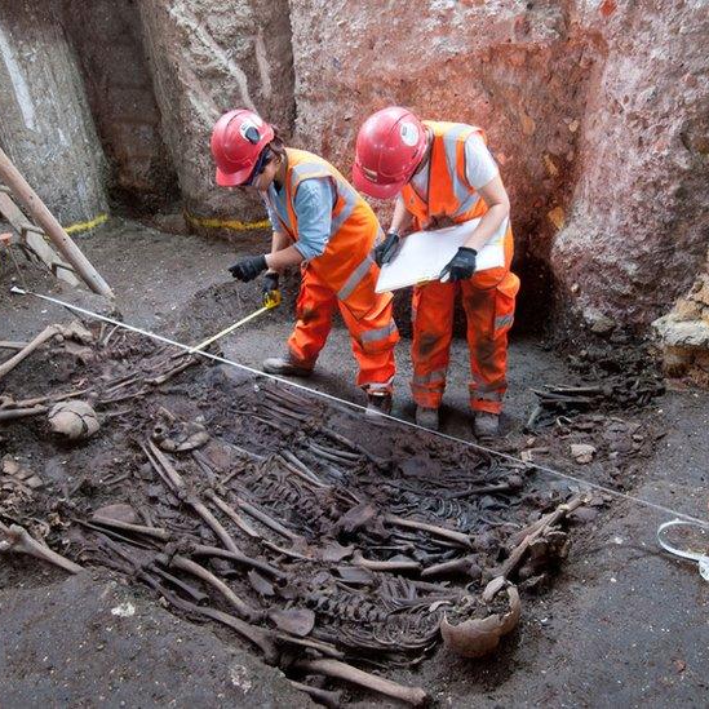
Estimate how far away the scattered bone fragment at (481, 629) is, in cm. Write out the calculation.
Opposite edges: (442, 639), (521, 600)
Real span: about 34.2 cm
Span in the image = sqrt((521 - 442)^2 + (639 - 600)^2) = 88 px
Focal length: about 620 px
Depth = focal length * real span / span in the image = 620 * 34.2 / 88 = 241.0 cm
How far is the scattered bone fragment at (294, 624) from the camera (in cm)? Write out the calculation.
Opposite edges: (269, 617), (315, 617)
Real span: about 20.8 cm
Span in the image = 315 - 269 = 46 px
Depth = focal length * real span / span in the image = 620 * 20.8 / 46 = 280.3 cm
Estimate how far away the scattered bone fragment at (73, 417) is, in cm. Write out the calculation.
Opposite edges: (46, 420), (100, 420)
Real span: about 33.6 cm
Span in the image = 100 - 46 = 54 px
Depth = focal length * real span / span in the image = 620 * 33.6 / 54 = 385.8 cm
